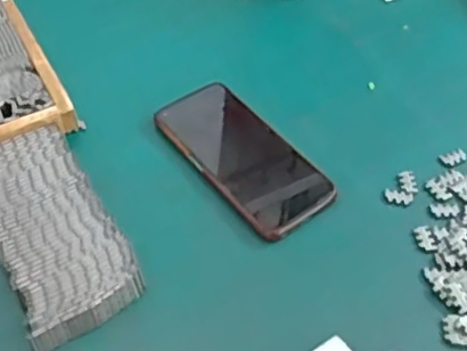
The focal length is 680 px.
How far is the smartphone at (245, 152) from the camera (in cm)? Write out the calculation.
Opposite edges: (186, 95), (306, 220)
Physical size across the line of sight ≈ 14.6 cm
Size in pixels = √((306 - 186)² + (220 - 95)²) = 173 px
Distance = focal length · physical size / size in pixels = 680 · 14.6 / 173 = 57.4 cm
